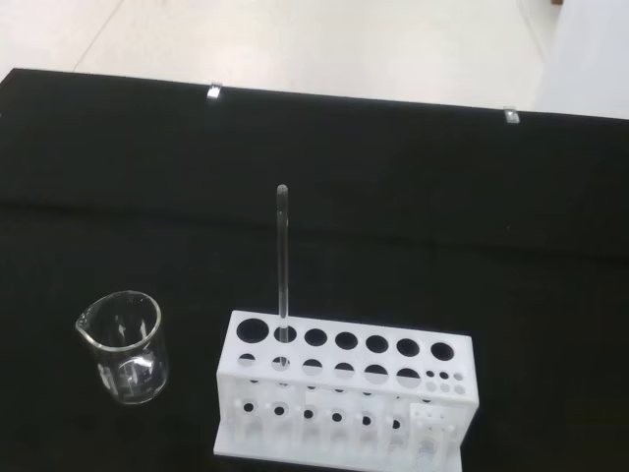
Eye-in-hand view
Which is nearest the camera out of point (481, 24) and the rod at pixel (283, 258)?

the rod at pixel (283, 258)

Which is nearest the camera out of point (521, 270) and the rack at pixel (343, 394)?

the rack at pixel (343, 394)

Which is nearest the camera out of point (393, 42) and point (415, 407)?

point (415, 407)

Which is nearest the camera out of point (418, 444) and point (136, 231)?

point (418, 444)

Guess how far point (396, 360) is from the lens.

roughly 541 mm

